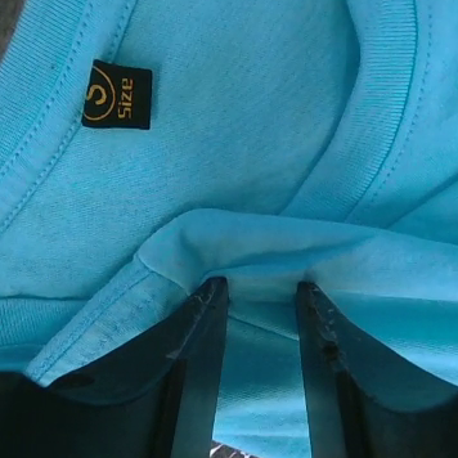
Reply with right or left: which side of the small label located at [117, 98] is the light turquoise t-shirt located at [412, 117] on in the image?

right

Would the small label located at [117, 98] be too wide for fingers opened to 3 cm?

nope

